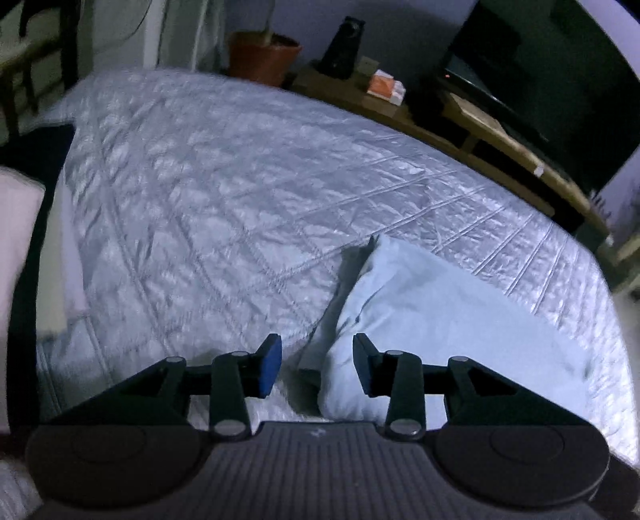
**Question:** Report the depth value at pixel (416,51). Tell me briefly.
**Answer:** The distance between the lens and pixel (416,51) is 90.4 centimeters.

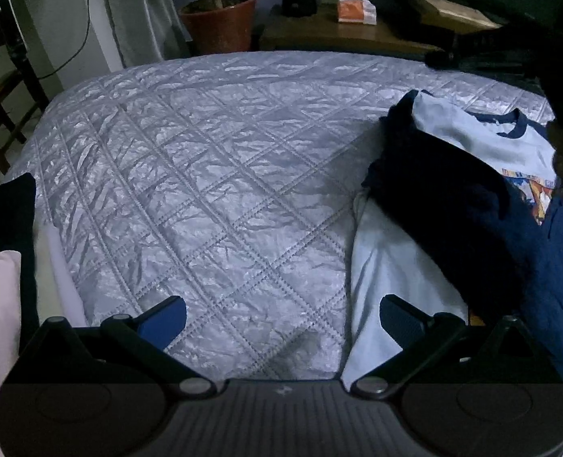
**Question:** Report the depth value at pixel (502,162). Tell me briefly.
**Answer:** The distance between the lens and pixel (502,162) is 23.8 centimeters.

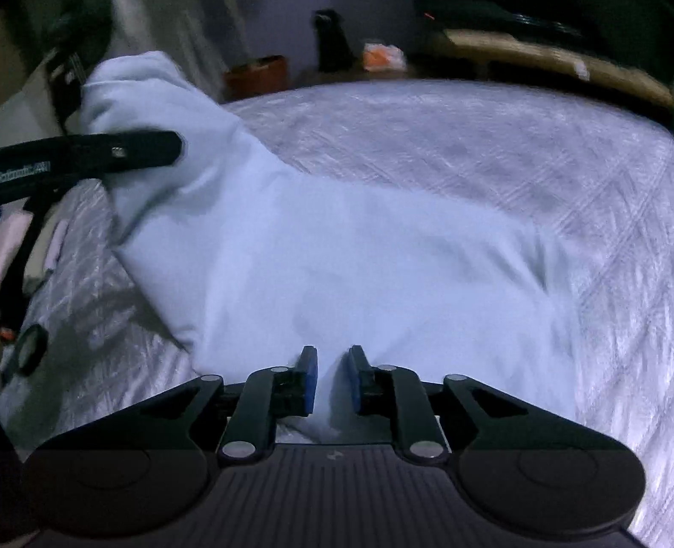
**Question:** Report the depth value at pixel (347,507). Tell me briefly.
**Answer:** The distance between the lens and pixel (347,507) is 3.9 centimeters.

